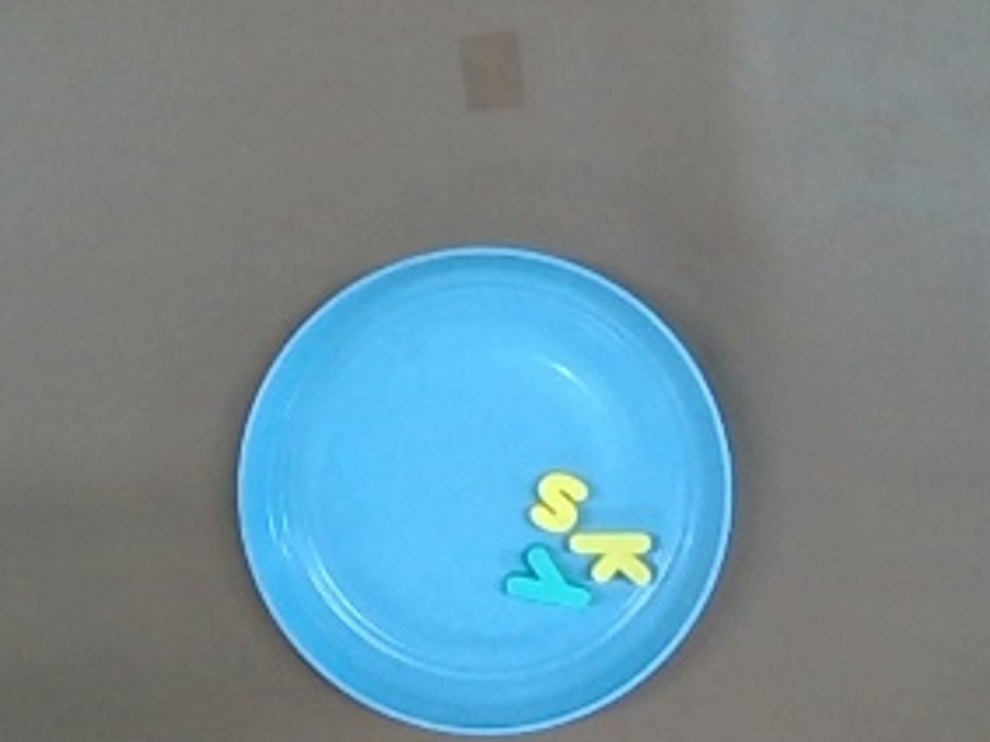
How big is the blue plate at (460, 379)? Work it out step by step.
True size: about 19.6 cm
Edges: (239, 491), (729, 491)
Apparent size = 729 - 239 = 490 px
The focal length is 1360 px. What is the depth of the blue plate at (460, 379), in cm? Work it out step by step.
Distance from the camera = focal length * true size / apparent size = 1360 * 19.6 / 490 = 54.4 cm
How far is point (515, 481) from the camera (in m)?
0.558
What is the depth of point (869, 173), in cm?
54.4
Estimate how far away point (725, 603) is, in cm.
56.7
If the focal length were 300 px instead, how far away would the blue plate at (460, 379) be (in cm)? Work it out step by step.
Distance from the camera = focal length * true size / apparent size = 300 * 19.6 / 490 = 12.0 cm
